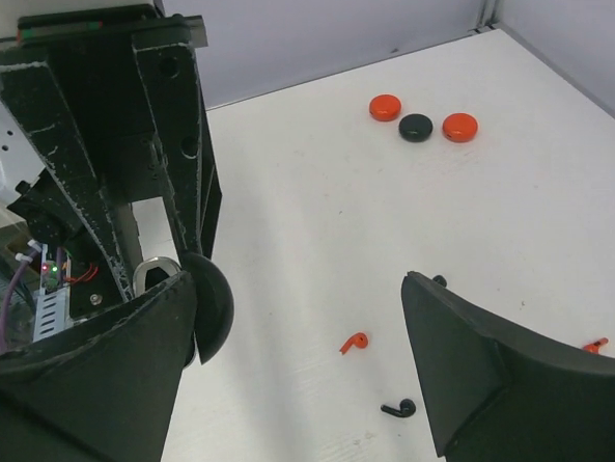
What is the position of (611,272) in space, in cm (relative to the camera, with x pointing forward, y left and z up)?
(44.9, -33.9, -4.6)

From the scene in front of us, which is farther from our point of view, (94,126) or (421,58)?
(421,58)

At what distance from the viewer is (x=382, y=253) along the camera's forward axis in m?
0.49

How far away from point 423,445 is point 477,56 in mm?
634

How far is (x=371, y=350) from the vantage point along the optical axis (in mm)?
423

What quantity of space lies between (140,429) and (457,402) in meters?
0.08

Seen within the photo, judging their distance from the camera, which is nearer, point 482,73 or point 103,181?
point 103,181

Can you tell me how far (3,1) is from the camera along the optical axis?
0.14 m

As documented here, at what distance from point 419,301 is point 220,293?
0.07 metres

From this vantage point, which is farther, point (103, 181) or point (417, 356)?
point (103, 181)

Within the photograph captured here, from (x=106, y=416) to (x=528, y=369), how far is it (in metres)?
0.08

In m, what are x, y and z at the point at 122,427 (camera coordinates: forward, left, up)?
(0.089, 0.041, -0.044)

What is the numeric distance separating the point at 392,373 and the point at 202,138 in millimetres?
320

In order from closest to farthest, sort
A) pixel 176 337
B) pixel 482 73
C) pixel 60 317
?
pixel 176 337 → pixel 60 317 → pixel 482 73

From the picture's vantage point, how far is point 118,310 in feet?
0.34

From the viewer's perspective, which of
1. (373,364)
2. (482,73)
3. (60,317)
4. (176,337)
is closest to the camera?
(176,337)

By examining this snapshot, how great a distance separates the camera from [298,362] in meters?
0.42

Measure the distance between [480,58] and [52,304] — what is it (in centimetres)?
76.1

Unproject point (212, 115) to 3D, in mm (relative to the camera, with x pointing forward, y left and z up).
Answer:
(679, 161, 194)

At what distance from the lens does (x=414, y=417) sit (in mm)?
382

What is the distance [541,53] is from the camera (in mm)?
700

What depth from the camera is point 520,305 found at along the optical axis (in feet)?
1.43

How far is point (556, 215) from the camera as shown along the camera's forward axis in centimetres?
49.9
